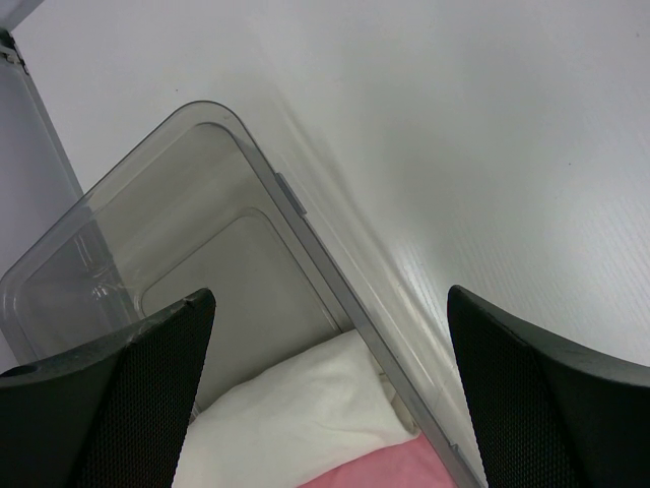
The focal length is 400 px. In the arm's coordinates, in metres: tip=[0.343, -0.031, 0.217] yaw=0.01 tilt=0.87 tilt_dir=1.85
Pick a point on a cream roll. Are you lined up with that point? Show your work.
Cream roll: at (306, 407)
Spot straight below the gripper: (402, 255)
Gap right in the picture ≈ -0.072 m
Gap up in the picture ≈ -0.122 m
Picture right, in the arm's axes = (cos(yaw), sin(yaw)) = (cos(0.01), sin(0.01)) = (1.000, 0.010)
Picture up, in the arm's axes = (-sin(yaw), cos(yaw)) = (-0.010, 1.000)
Move = gap right × picture right + gap up × picture up = -0.072 × (1.000, 0.010) + (-0.122) × (-0.010, 1.000) = (-0.071, -0.123) m
Target = tip + move = (0.343, -0.031) + (-0.071, -0.123) = (0.272, -0.154) m
Length of the move = √((-0.071)² + (-0.123)²) = 0.142 m
Lined up (within 0.02 m)? 0.142 ≥ 0.02, so no
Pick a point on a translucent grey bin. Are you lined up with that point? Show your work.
Translucent grey bin: at (233, 275)
Spot straight below the gripper: (402, 255)
Gap right in the picture ≈ -0.165 m
Gap up in the picture ≈ -0.020 m
Picture right, in the arm's axes = (cos(yaw), sin(yaw)) = (cos(0.01), sin(0.01)) = (1.000, 0.010)
Picture up, in the arm's axes = (-sin(yaw), cos(yaw)) = (-0.010, 1.000)
Move = gap right × picture right + gap up × picture up = -0.165 × (1.000, 0.010) + (-0.020) × (-0.010, 1.000) = (-0.165, -0.022) m
Target = tip + move = (0.343, -0.031) + (-0.165, -0.022) = (0.178, -0.053) m
Length of the move = √((-0.165)² + (-0.022)²) = 0.166 m
Lined up (within 0.02 m)? 0.166 ≥ 0.02, so no
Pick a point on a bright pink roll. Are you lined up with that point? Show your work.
Bright pink roll: at (390, 469)
Spot straight below the gripper: (402, 255)
Gap right in the picture ≈ -0.006 m
Gap up in the picture ≈ -0.175 m
Picture right, in the arm's axes = (cos(yaw), sin(yaw)) = (cos(0.01), sin(0.01)) = (1.000, 0.010)
Picture up, in the arm's axes = (-sin(yaw), cos(yaw)) = (-0.010, 1.000)
Move = gap right × picture right + gap up × picture up = -0.006 × (1.000, 0.010) + (-0.175) × (-0.010, 1.000) = (-0.004, -0.175) m
Target = tip + move = (0.343, -0.031) + (-0.004, -0.175) = (0.339, -0.206) m
Length of the move = √((-0.004)² + (-0.175)²) = 0.175 m
Lined up (within 0.02 m)? 0.175 ≥ 0.02, so no
